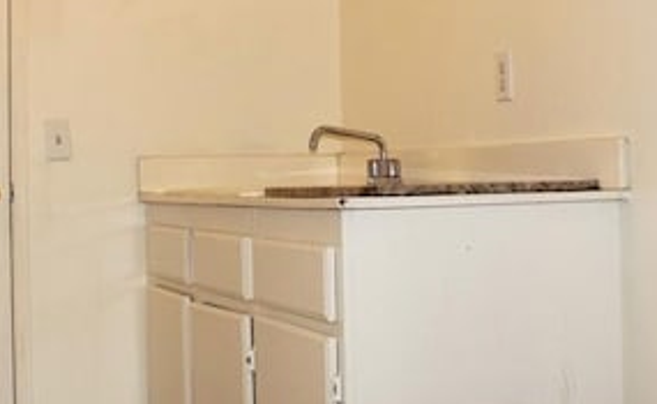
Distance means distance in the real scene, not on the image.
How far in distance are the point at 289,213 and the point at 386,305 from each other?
31cm

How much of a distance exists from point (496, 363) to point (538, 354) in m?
0.09

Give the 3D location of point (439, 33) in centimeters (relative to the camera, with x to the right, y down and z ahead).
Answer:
(27, -40, 311)

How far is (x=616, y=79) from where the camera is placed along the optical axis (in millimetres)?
2460

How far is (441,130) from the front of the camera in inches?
123

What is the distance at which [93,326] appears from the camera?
3.48 m

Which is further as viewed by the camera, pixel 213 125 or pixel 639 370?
pixel 213 125

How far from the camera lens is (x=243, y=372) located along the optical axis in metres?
2.74

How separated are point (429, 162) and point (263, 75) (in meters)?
0.69

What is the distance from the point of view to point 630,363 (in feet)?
8.03

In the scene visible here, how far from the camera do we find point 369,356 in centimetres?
228

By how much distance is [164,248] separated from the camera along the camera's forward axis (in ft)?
10.9

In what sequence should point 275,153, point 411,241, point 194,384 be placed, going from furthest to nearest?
point 275,153
point 194,384
point 411,241

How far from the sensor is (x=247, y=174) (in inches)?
142

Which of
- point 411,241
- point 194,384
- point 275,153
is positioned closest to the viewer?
point 411,241

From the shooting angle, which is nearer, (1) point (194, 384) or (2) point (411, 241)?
(2) point (411, 241)

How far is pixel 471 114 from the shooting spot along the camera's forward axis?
9.79ft

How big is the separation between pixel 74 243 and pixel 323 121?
2.56 ft

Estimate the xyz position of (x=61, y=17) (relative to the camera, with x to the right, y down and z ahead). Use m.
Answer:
(-0.72, -0.49, 3.44)

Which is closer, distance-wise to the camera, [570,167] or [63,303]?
[570,167]

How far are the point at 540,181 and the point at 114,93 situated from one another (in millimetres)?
1415

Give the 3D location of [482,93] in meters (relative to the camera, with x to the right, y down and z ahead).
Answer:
(0.35, -0.24, 2.93)

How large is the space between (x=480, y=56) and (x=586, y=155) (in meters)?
0.49
